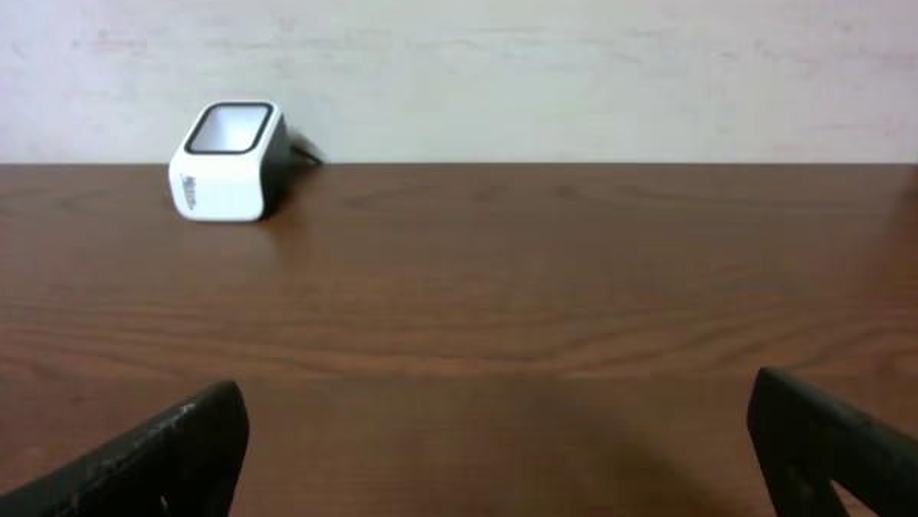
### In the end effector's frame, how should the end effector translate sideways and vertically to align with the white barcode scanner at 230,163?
240 mm to the left, then 56 mm down

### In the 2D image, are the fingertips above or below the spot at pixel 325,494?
above

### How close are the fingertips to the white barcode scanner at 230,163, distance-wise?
448 mm

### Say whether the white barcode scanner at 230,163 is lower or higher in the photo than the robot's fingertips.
higher

